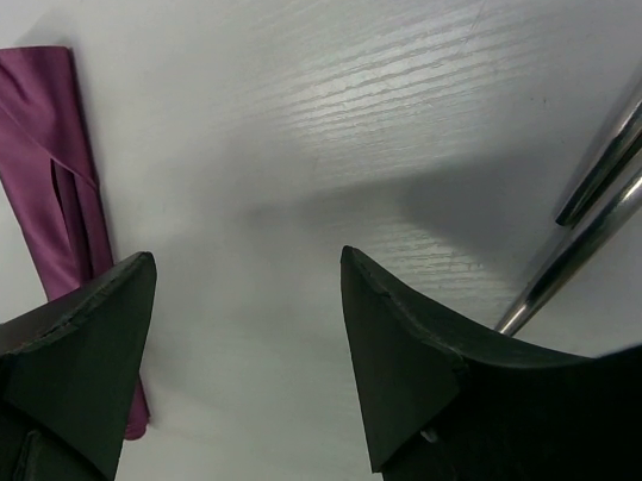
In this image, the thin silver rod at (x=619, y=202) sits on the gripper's right.
